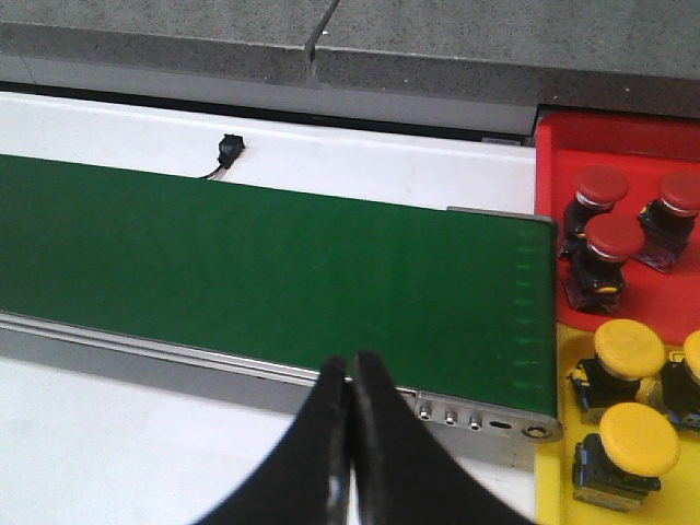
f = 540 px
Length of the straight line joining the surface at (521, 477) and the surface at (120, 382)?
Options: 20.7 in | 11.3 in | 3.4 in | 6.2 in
11.3 in
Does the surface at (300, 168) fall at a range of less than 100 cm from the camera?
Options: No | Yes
Yes
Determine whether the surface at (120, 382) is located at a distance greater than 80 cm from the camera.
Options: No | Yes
No
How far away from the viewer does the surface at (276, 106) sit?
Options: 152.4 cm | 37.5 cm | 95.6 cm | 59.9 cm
59.9 cm
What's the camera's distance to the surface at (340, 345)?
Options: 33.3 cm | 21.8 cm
33.3 cm
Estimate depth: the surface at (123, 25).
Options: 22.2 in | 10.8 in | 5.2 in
22.2 in
